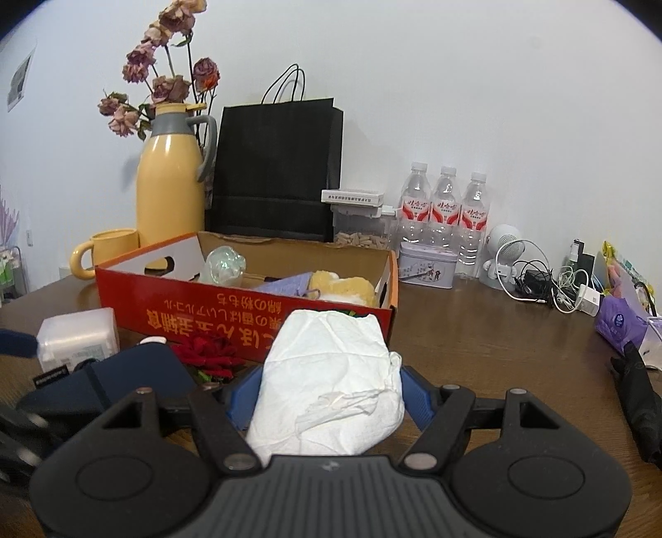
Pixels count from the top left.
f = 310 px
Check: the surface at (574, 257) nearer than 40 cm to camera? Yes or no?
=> No.
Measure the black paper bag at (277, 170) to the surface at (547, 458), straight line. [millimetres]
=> About 603 mm.
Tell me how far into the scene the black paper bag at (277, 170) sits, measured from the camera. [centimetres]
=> About 55.8 cm.
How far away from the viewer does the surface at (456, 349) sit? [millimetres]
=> About 327 mm.
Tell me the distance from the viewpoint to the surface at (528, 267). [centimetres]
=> About 57.8 cm.
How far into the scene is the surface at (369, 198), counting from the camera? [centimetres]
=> About 49.1 cm.
